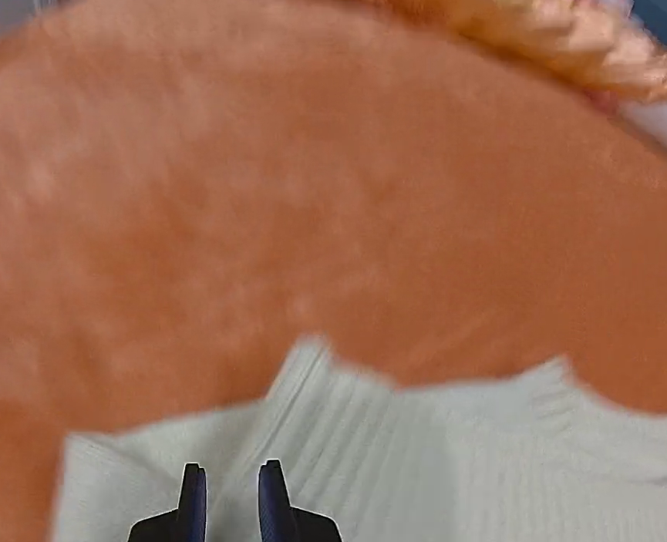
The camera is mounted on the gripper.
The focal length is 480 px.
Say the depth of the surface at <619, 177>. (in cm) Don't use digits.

Forty-nine centimetres.

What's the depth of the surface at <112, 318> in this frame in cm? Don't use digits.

Nineteen centimetres.

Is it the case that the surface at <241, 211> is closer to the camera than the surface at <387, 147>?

Yes.

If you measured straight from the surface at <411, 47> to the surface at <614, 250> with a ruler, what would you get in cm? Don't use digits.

Forty centimetres.

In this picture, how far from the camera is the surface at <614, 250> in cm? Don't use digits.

Thirty-five centimetres.

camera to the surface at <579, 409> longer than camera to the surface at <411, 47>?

No.

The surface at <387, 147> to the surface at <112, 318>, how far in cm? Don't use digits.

Twenty-four centimetres.

